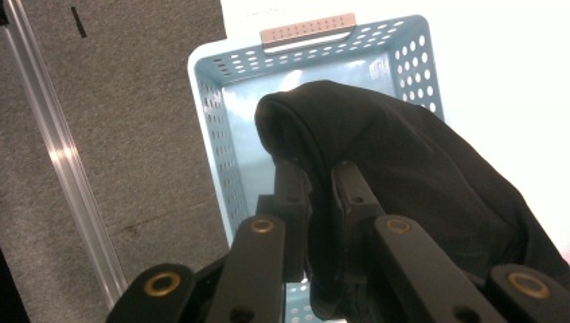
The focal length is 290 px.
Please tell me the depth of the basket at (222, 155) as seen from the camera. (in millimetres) 272 mm.
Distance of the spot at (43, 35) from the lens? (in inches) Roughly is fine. Looks like 36 in.
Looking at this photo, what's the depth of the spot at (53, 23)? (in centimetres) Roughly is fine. It's about 91 cm away.
